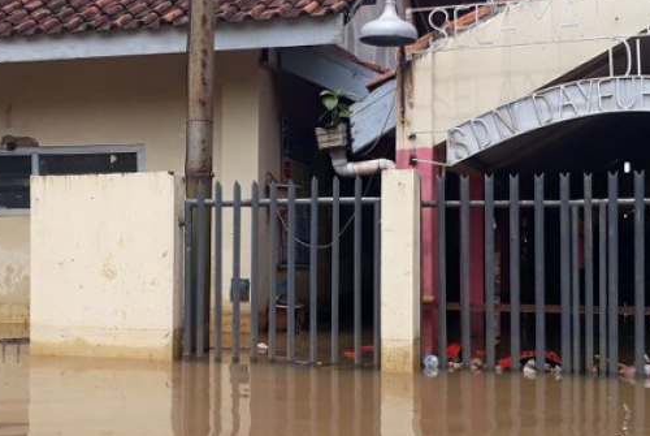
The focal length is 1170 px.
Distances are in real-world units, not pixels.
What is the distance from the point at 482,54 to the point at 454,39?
0.91ft

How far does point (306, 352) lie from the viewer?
10547mm

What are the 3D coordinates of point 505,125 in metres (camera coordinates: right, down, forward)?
(1.46, -0.75, 9.66)

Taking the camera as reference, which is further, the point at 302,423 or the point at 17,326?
the point at 17,326

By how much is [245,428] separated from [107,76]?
22.9ft

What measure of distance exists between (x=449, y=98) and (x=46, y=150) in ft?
16.3

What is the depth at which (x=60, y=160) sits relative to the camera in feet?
42.6

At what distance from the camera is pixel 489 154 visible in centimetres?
1150

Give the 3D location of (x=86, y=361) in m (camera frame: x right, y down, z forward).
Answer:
(-1.98, 1.19, 9.65)

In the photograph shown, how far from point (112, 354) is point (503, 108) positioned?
3819mm

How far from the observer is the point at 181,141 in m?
12.5

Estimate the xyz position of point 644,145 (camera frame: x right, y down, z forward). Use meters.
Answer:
(4.43, -1.01, 16.64)

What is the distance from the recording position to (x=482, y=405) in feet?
25.1

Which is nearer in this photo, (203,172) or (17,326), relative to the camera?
(203,172)

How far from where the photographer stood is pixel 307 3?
36.9ft

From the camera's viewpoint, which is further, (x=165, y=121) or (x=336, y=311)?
(x=165, y=121)

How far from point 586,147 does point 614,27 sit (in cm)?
475

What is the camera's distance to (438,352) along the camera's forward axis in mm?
9498

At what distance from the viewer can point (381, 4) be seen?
15.6 meters

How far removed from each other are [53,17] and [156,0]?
110cm

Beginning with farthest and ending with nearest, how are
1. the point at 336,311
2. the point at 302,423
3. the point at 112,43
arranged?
the point at 112,43 > the point at 336,311 > the point at 302,423

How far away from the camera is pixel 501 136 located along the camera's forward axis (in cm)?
971

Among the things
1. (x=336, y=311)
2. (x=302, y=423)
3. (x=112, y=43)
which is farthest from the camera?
(x=112, y=43)
